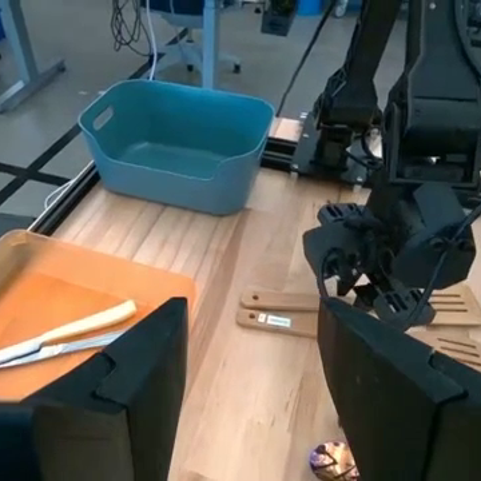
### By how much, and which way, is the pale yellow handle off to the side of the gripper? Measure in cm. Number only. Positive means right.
-13.9

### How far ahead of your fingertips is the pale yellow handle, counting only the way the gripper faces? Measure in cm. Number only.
35.1

